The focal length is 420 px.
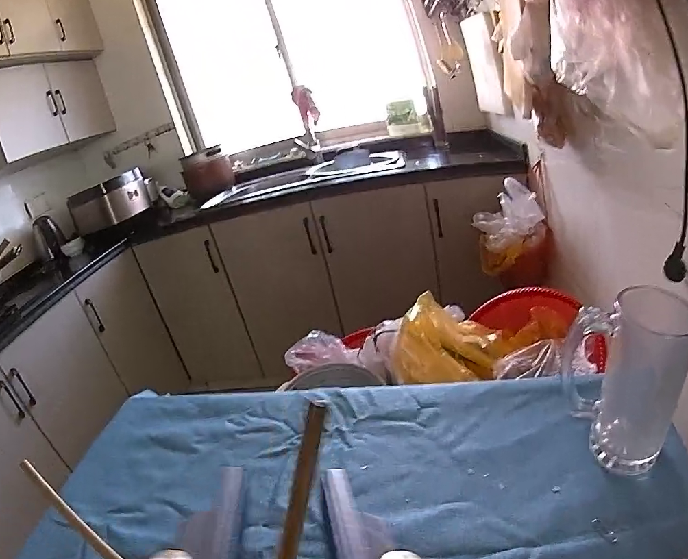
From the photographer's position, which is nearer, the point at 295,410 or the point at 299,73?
the point at 295,410

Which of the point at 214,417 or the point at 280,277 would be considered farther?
the point at 280,277

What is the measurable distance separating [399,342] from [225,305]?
949mm

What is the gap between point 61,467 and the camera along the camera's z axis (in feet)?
3.09

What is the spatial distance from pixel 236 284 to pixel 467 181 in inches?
34.61

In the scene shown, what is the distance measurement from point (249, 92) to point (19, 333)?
4.761ft

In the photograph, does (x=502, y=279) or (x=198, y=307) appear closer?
(x=502, y=279)

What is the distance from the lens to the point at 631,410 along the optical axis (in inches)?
11.29

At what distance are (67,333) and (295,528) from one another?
1.25 m

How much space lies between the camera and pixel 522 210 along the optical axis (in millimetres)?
1020

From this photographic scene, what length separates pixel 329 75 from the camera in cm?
175.2

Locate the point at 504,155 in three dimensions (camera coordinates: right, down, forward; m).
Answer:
(0.530, -0.427, 1.283)

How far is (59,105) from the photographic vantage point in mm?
1424

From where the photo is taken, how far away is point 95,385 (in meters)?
1.17

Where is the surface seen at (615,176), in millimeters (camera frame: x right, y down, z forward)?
(491, -212, 631)

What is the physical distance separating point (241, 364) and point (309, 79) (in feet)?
4.30

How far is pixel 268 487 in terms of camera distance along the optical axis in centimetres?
36.2

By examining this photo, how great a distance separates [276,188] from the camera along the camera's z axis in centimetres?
145.1

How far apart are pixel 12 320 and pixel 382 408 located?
1084 mm

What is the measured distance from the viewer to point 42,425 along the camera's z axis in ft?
3.00

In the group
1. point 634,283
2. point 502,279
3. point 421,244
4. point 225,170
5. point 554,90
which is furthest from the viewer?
point 225,170

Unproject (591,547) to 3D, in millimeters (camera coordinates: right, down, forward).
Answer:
(208, 192, 241)

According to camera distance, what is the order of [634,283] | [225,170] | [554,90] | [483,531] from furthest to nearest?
[225,170]
[554,90]
[634,283]
[483,531]
